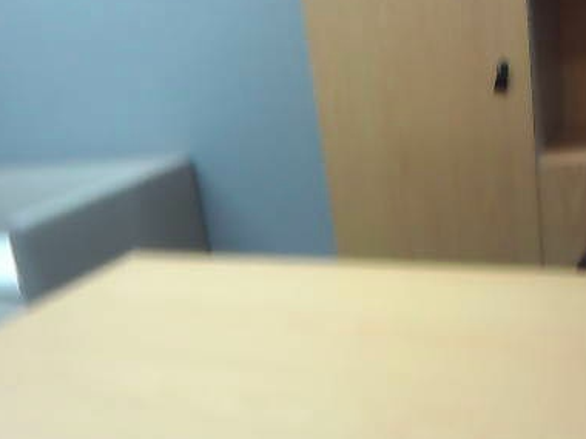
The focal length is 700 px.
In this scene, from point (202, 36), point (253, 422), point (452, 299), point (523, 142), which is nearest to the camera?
point (253, 422)

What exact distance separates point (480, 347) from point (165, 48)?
1998mm

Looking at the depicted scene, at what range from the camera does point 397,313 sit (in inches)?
37.06

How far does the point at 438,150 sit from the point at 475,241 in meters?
0.25

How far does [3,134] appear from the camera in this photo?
307.2 centimetres

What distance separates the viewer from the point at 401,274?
107.3 centimetres

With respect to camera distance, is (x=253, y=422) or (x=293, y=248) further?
(x=293, y=248)

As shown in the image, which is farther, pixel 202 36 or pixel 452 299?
pixel 202 36

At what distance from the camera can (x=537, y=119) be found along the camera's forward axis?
1635 millimetres

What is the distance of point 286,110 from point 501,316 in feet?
5.28

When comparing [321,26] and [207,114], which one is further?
[207,114]

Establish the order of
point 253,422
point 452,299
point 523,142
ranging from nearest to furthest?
point 253,422 → point 452,299 → point 523,142

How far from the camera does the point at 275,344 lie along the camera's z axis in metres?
0.90

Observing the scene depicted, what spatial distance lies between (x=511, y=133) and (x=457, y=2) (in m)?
0.32

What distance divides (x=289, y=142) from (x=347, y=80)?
2.167ft

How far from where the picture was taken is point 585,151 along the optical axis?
63.65 inches

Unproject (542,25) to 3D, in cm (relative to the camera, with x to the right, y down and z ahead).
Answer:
(57.8, -45.1, 165.6)

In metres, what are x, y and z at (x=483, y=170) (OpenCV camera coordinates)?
(0.457, -0.118, 1.701)

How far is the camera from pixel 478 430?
0.66 m

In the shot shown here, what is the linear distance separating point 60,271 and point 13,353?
47.18 inches

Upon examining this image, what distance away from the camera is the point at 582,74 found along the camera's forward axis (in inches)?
71.33

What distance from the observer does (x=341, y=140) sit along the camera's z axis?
1.86 metres

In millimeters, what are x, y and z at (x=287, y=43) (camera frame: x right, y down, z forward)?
(-18, -579, 2311)
